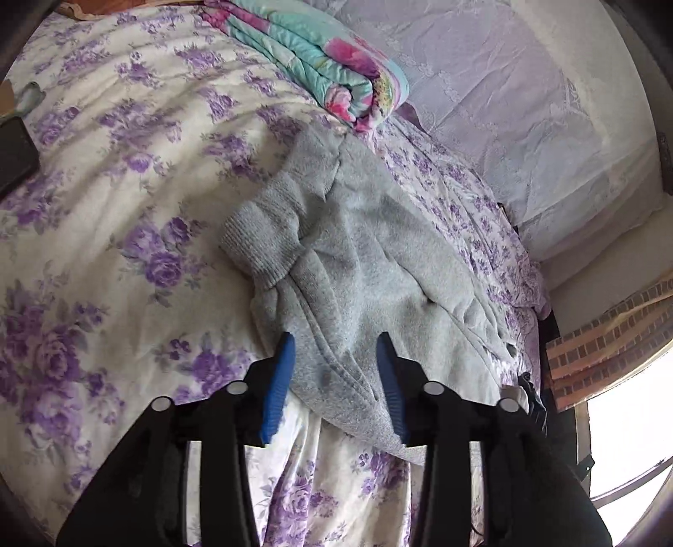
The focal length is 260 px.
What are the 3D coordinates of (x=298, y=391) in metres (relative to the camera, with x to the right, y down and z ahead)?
(-0.020, 0.064, 0.132)

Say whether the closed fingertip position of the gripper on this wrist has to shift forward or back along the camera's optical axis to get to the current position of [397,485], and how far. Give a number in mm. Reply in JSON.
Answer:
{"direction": "forward", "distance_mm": 25}

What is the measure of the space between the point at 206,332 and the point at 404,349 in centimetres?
17.3

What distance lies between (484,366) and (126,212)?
454 millimetres

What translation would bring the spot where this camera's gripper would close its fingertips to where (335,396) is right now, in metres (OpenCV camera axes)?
(0.001, 0.034, 0.005)

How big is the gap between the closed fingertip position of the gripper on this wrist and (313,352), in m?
0.013

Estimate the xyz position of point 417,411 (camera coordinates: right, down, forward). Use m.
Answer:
(0.026, 0.043, 0.071)

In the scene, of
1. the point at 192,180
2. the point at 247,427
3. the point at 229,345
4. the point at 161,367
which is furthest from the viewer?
the point at 192,180

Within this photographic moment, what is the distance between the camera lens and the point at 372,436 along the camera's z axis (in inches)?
5.69

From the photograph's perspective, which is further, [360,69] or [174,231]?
[360,69]

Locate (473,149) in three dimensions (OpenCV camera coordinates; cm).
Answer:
(44.0, -39.8, 66.0)

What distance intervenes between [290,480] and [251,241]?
0.449 ft

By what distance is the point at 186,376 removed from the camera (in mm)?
95

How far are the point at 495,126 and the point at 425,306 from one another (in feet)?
2.316

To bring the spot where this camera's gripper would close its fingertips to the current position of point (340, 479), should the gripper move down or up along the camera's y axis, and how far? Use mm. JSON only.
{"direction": "down", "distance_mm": 101}

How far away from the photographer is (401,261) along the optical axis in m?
0.259

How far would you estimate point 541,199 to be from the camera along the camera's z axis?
0.641 metres

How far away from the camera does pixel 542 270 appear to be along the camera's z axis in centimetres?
84.3

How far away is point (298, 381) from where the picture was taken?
0.428ft

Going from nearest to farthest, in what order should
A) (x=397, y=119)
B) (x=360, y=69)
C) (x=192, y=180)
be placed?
(x=192, y=180)
(x=360, y=69)
(x=397, y=119)

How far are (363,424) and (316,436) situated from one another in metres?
0.030

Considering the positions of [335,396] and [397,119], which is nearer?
[335,396]

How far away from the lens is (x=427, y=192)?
1.875 feet

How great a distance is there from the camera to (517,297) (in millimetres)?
773

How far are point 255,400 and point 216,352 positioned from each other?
0.049 m

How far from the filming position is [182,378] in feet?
0.308
